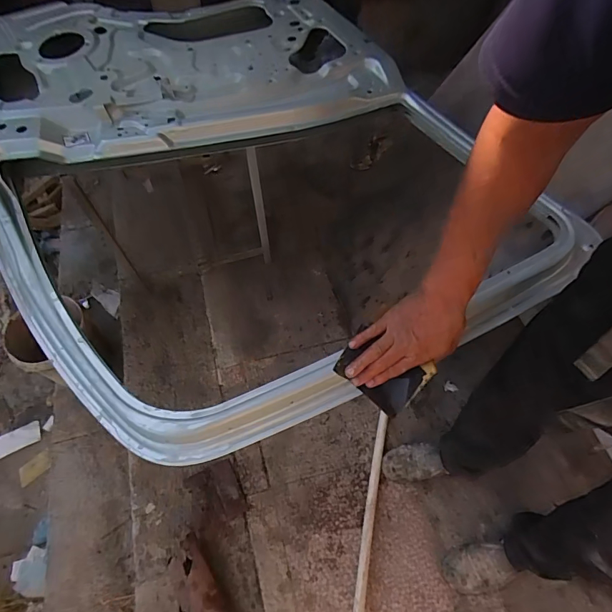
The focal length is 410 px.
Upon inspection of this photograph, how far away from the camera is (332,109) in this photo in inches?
38.51

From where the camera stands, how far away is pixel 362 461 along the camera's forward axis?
3.896 feet

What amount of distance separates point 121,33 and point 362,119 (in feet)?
2.382

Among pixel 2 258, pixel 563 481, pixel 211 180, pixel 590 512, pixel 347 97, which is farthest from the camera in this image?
pixel 211 180

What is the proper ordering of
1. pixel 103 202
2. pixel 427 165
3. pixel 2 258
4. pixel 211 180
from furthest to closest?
1. pixel 211 180
2. pixel 103 202
3. pixel 427 165
4. pixel 2 258

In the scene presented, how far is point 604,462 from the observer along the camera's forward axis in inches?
45.25

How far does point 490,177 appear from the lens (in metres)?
0.467

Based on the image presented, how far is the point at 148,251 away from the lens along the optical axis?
1645mm

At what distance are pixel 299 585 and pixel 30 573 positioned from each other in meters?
0.912

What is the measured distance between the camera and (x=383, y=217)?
1404mm

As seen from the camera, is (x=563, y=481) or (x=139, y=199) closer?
(x=563, y=481)

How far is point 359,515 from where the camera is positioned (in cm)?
110.7

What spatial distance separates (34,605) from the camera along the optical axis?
1.191 metres

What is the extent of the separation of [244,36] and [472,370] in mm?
1179

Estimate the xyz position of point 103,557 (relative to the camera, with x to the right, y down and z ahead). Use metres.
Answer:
(-0.607, 0.749, 1.153)

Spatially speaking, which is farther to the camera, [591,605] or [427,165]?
[427,165]

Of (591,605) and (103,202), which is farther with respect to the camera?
(103,202)

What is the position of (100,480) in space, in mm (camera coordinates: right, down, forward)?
(-671, 566, 1263)

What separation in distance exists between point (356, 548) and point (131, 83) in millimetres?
1337

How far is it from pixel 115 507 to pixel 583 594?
4.288 ft

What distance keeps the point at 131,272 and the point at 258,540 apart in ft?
3.308

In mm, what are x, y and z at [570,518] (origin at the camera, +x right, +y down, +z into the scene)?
(462, 374, 734)

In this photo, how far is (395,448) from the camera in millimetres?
1182
